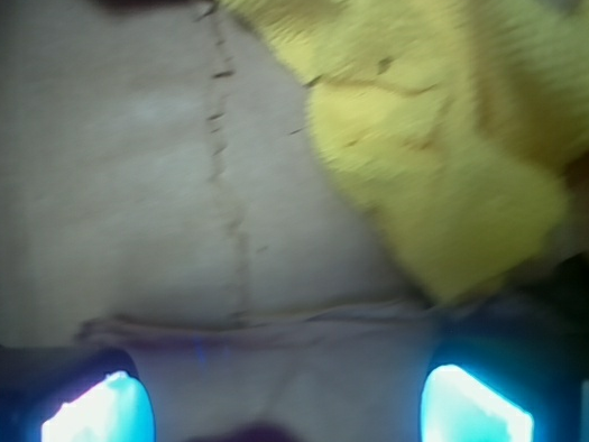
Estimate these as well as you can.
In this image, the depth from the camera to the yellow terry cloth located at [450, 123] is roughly 87 millimetres.
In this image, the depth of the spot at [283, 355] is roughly 103 millimetres.
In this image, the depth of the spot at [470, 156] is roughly 83 millimetres.
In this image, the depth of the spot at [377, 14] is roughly 92 millimetres.
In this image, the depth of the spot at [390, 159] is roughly 94 millimetres.
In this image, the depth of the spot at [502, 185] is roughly 81 millimetres.
